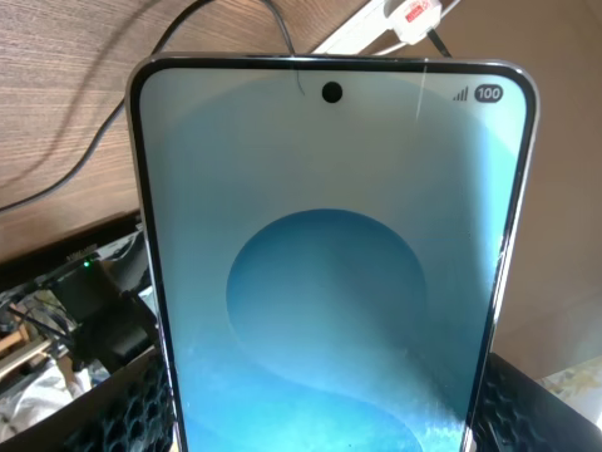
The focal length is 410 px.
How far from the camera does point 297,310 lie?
0.084 meters

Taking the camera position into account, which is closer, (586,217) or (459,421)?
(459,421)

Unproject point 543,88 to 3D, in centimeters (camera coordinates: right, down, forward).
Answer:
(44.7, -25.3, 71.8)

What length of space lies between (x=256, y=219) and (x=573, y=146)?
0.842 m

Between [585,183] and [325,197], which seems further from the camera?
[585,183]

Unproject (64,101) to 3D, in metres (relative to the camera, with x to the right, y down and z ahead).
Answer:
(-0.134, -0.071, 0.238)

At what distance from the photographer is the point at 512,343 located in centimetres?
87.6

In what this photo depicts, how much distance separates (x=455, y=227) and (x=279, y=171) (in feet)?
0.115

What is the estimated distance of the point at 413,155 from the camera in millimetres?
72

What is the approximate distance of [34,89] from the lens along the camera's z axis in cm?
21.3

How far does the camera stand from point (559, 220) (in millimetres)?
771

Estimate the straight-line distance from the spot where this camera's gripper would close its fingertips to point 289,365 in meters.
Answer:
0.010

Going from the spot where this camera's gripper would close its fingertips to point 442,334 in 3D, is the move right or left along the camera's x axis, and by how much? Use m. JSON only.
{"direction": "right", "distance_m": 0.025}

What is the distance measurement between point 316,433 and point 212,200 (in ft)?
0.197

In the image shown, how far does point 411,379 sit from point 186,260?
0.055 m

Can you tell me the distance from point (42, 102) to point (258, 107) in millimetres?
210

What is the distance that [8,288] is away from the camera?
413 millimetres

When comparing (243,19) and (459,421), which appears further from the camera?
(243,19)

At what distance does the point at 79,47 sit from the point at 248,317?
7.41 inches

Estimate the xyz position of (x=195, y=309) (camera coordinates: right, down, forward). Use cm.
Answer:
(-2.1, 1.7, 8.4)

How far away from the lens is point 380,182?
7.4cm

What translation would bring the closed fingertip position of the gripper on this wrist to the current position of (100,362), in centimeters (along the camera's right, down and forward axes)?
(-22.3, 11.5, 36.0)

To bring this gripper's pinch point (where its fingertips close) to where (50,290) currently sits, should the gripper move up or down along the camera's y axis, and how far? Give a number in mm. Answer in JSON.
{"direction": "down", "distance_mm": 40}

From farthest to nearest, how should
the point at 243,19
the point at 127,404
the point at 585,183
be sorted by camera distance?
the point at 585,183 > the point at 243,19 > the point at 127,404

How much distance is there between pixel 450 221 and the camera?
75mm

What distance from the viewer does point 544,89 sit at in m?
0.717

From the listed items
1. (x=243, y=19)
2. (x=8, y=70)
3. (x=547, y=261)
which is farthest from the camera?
(x=547, y=261)
